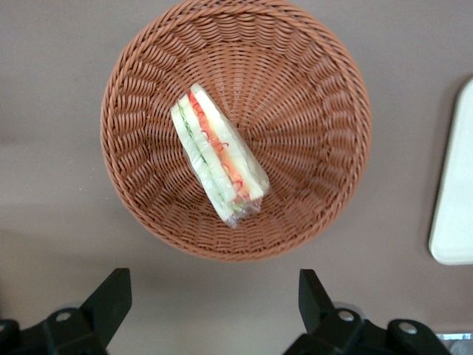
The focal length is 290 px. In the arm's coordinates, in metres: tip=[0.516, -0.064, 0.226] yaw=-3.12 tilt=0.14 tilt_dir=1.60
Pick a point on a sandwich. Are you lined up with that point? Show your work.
Sandwich: at (218, 155)
Where the gripper would land: (224, 207)
Error right in the image ~ -0.005 m
Error up in the image ~ 0.040 m
Image right, in the arm's axes = (cos(yaw), sin(yaw)) = (cos(-3.12), sin(-3.12)) = (-1.000, -0.022)
Image up, in the arm's axes = (-sin(yaw), cos(yaw)) = (0.022, -1.000)
Move = error right * image right + error up * image up = -0.005 * (-1.000, -0.022) + 0.040 * (0.022, -1.000) = (0.006, -0.040) m
Target = tip + move = (0.516, -0.064) + (0.006, -0.040) = (0.522, -0.104) m
Length of the move = sqrt(0.006**2 + (-0.040)**2) = 0.040 m
Lined up (within 0.02 m)? 0.040 >= 0.02, so no
